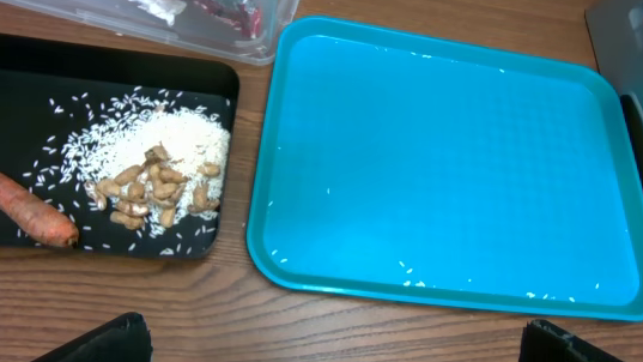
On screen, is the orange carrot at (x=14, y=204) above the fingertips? yes
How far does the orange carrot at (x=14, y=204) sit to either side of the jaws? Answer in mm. left 252
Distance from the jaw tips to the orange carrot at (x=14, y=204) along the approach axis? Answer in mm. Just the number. 197
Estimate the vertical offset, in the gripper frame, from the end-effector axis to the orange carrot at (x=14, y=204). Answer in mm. down 66
